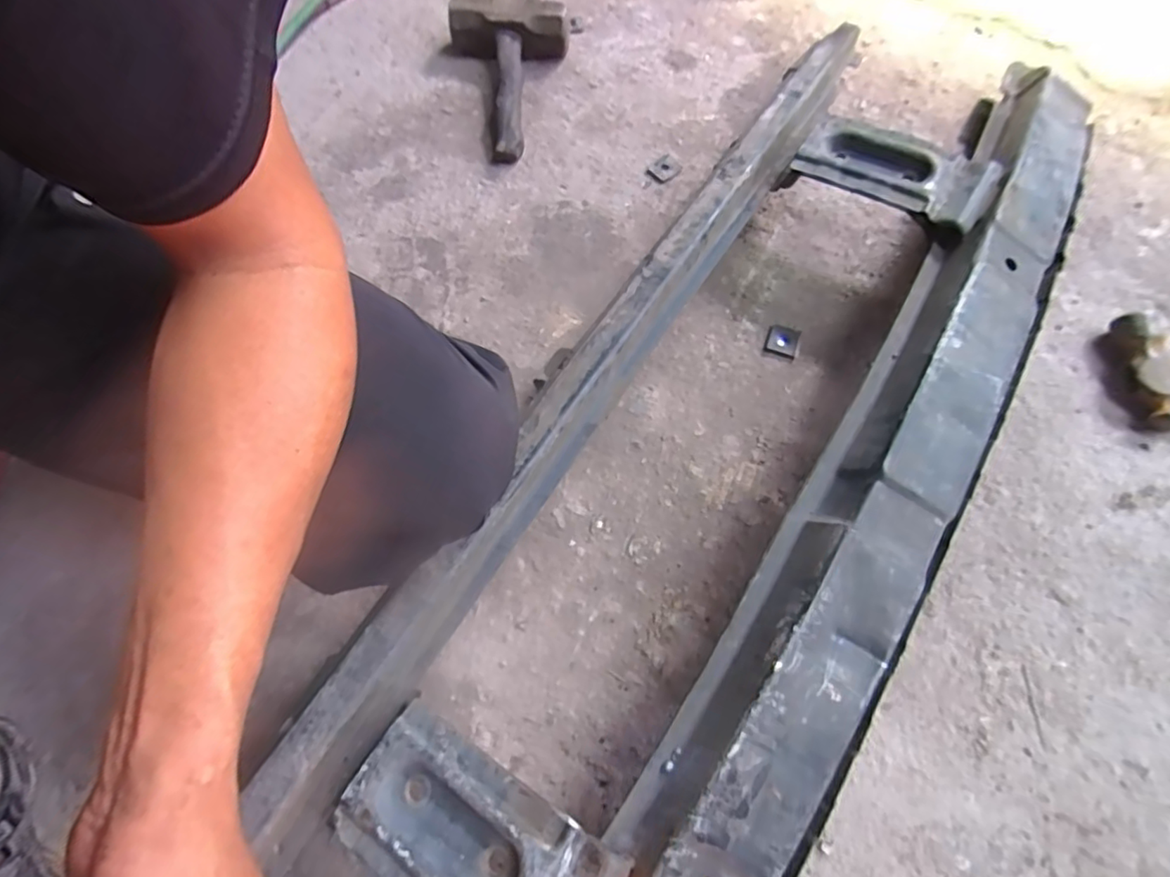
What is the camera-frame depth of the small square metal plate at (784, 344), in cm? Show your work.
Opposite edges: (765, 338), (798, 348)
Real span across the view ≈ 3.8 cm
Span in pixels = √((798 - 765)² + (348 - 338)²) = 34 px
Focal length ≈ 570 px
Depth = focal length · real span / span in pixels = 570 · 3.8 / 34 = 63.7 cm
